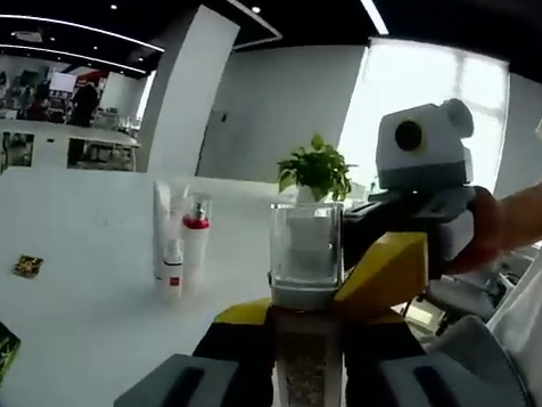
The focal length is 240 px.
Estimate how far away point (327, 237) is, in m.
0.089
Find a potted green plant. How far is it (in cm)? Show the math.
Pixel: (319, 169)
Edge pixels: (299, 190), (342, 155)
Size in the image = sqrt((342 - 299)^2 + (190 - 155)^2) = 55 px
Actual size: about 27.0 cm
Distance from the camera = focal length * actual size / size in the image = 240 * 27.0 / 55 = 117.8 cm
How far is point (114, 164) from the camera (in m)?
2.871
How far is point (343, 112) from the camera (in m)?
2.579
